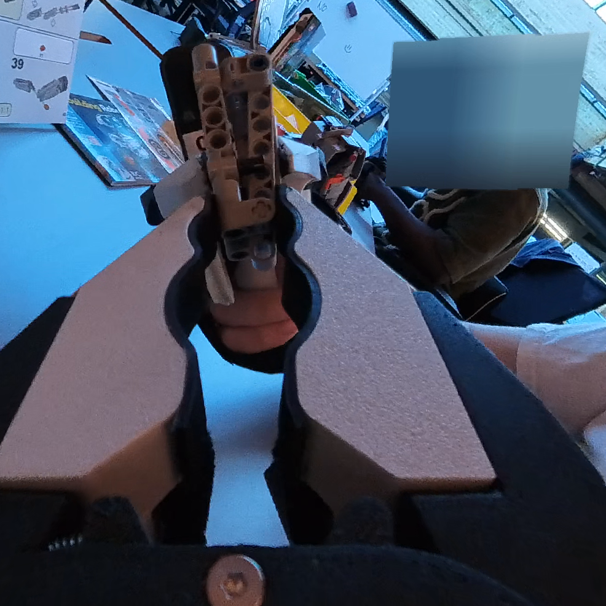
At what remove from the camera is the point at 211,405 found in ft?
1.03

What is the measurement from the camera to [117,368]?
7.9cm

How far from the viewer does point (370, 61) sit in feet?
12.26

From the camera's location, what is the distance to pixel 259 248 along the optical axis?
144 mm

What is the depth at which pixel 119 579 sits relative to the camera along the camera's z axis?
5.3 cm

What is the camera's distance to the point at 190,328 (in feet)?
0.34

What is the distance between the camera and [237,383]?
0.35 m

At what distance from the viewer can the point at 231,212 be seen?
135mm
